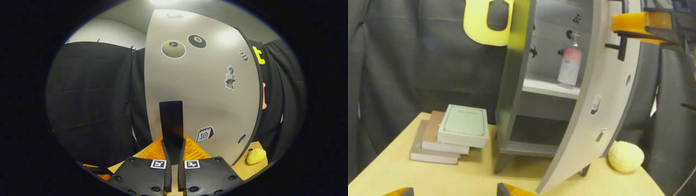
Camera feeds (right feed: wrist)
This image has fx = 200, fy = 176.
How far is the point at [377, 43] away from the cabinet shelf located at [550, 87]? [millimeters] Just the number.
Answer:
895
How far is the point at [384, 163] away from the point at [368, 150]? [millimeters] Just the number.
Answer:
626
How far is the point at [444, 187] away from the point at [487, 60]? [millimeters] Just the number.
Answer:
712
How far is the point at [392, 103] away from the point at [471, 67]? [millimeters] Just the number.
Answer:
502
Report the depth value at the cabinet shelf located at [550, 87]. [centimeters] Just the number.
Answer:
60.6
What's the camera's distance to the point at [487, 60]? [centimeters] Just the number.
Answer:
96.2
